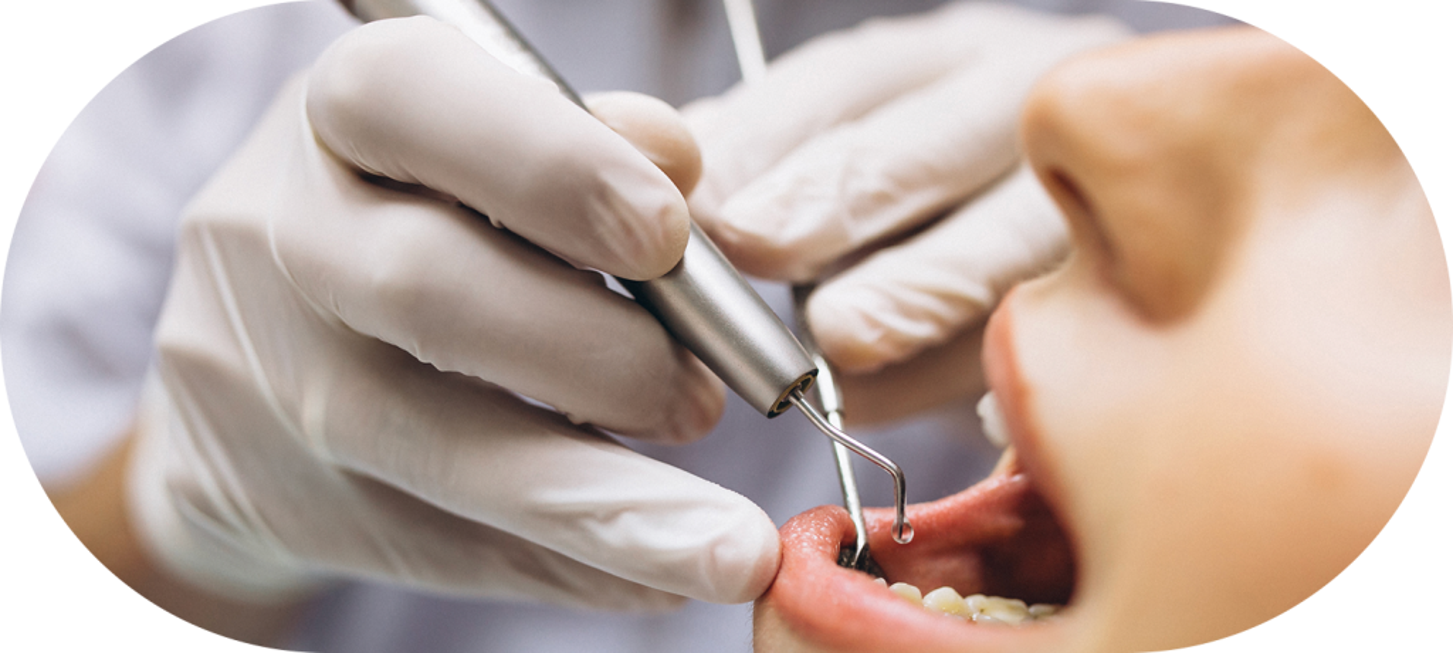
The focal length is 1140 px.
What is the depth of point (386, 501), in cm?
20.4
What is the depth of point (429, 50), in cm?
16.5
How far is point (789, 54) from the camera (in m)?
0.237
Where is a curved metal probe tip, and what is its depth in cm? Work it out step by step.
Location: (871, 457)
Edges: (795, 391), (911, 540)
Apparent size = sqrt((911 - 795)^2 + (540 - 391)^2) = 189 px
Real size ≈ 2.7 cm
Depth = focal length * real size / apparent size = 1140 * 2.7 / 189 = 16.3 cm
